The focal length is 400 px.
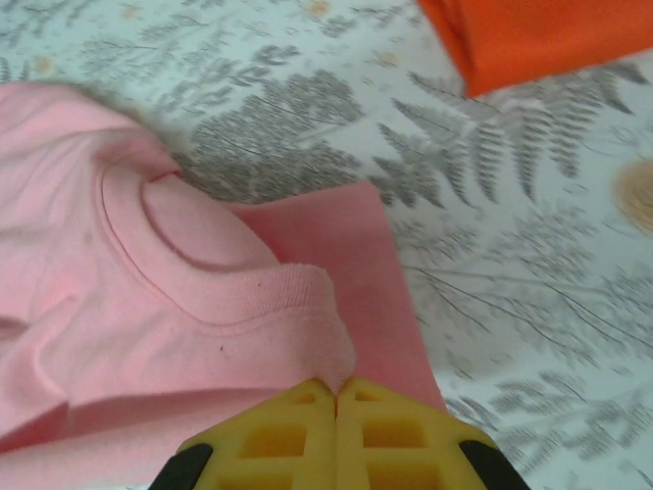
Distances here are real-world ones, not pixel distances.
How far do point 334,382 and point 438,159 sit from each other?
157 millimetres

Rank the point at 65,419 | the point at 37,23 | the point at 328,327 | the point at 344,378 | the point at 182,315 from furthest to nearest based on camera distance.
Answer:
1. the point at 37,23
2. the point at 65,419
3. the point at 182,315
4. the point at 328,327
5. the point at 344,378

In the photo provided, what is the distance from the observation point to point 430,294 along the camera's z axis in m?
0.191

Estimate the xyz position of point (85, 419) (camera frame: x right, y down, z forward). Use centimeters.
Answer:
(-10.8, 7.7, 17.4)

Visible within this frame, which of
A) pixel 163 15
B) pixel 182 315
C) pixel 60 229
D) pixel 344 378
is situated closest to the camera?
pixel 344 378

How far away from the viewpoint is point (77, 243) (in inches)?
7.50

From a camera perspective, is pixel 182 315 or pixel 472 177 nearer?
pixel 182 315

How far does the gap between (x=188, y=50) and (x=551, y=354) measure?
28.8 centimetres

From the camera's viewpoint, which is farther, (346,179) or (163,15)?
(163,15)

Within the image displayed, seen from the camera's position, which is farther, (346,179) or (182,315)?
(346,179)

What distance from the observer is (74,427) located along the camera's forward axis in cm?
17.7

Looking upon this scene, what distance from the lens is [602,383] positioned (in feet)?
0.542

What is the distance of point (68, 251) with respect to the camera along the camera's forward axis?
19.4 cm

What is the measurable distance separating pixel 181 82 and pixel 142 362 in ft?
0.633

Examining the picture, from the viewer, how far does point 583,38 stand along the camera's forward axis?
189 millimetres

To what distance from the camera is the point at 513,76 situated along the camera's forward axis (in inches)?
7.76

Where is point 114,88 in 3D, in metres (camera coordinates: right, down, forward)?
(-0.153, -0.111, 0.280)

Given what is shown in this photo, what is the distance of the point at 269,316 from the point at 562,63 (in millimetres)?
190

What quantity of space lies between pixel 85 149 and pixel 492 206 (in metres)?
0.217

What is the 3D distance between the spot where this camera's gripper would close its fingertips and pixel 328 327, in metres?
0.022

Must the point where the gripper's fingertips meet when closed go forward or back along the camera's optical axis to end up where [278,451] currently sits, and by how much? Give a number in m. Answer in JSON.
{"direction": "back", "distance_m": 0.021}

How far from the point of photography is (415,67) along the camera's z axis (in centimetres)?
23.2

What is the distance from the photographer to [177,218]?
0.551ft

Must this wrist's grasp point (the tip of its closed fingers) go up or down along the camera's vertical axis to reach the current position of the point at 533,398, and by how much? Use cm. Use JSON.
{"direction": "down", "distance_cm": 3.0}

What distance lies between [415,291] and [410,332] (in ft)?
0.068

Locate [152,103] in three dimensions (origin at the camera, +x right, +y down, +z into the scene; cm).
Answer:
(-12.0, -9.6, 26.8)

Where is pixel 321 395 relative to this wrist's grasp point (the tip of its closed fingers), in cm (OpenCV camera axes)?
(-0.3, -0.5, -1.2)
